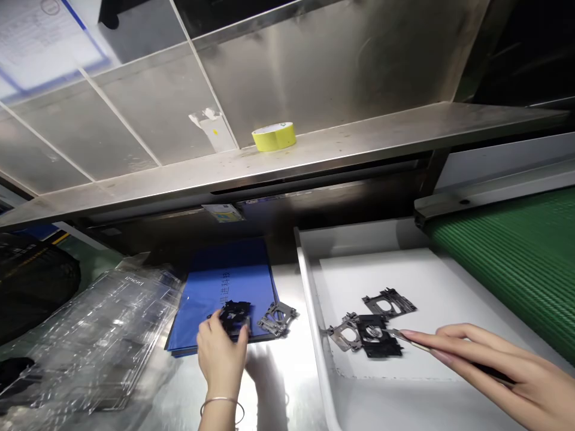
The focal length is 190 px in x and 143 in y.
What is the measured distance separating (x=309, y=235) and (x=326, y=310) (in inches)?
9.89

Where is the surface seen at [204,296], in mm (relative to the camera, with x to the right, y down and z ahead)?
(-236, 305, 513)

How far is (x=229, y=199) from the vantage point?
0.562 metres

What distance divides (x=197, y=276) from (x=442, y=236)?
0.651 meters

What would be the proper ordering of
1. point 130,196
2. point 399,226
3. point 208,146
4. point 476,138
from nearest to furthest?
point 476,138
point 130,196
point 208,146
point 399,226

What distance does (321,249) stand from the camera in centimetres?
59.2

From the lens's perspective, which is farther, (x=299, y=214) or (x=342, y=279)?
(x=299, y=214)

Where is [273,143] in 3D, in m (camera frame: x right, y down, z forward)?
(-0.028, -0.185, 0.362)

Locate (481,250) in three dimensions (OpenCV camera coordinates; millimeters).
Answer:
(327, 77, 371)

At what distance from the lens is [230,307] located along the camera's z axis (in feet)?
1.495

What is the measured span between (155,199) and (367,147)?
36.4 cm

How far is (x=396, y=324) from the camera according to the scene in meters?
0.409

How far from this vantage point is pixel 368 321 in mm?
413

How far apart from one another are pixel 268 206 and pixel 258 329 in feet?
1.421

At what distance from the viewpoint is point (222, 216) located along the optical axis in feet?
1.907

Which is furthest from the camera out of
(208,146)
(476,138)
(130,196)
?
(208,146)

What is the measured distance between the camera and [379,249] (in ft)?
1.928

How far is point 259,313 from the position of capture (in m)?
0.454

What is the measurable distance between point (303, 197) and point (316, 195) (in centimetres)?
4.2

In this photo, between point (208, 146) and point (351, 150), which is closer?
point (351, 150)

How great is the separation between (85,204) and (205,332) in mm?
410

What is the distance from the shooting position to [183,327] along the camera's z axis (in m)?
0.446

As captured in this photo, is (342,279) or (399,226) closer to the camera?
(342,279)
